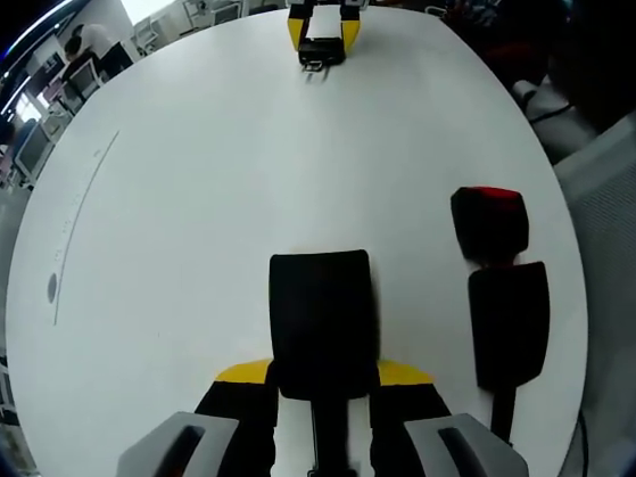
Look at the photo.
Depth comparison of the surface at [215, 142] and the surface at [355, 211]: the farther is the surface at [215, 142].
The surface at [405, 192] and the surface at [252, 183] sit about 4 in from each other.
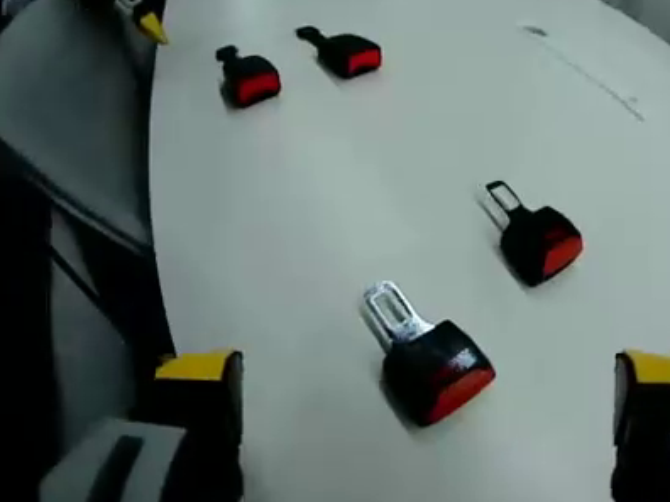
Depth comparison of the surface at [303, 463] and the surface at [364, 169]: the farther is the surface at [364, 169].
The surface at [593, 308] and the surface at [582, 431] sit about 4 in from each other.
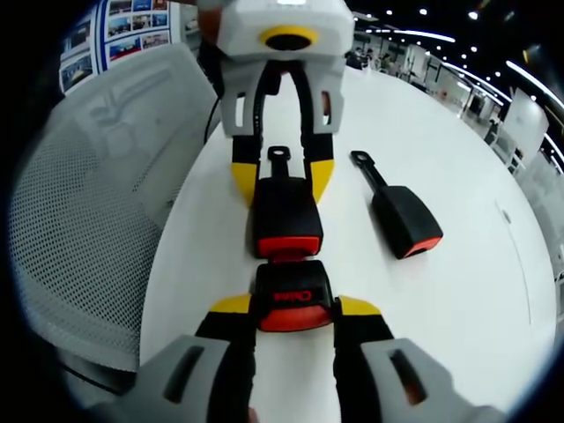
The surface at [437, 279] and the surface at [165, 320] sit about 10 in from each other.
